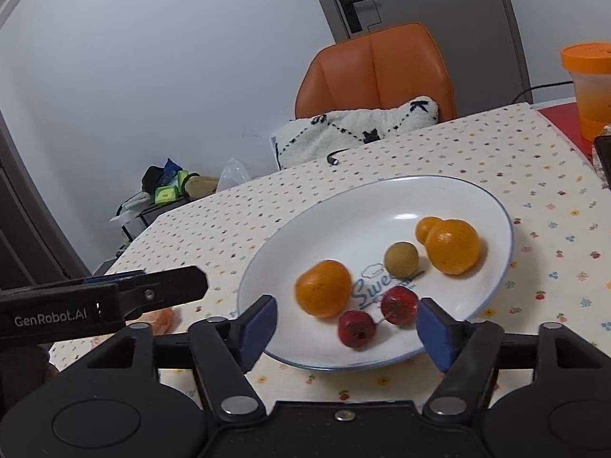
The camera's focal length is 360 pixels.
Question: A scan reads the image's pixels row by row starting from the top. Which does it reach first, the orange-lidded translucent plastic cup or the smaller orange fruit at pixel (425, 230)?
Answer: The orange-lidded translucent plastic cup

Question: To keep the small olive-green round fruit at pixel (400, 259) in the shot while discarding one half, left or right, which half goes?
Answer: Left

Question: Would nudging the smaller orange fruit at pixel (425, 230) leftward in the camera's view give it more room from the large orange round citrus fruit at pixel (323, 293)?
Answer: No

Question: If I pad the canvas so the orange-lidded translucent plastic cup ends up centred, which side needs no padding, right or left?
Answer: Left

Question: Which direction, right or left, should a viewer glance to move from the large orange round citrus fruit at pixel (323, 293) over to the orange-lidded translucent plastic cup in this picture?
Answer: Right

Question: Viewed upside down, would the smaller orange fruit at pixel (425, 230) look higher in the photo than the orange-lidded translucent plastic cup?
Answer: Yes

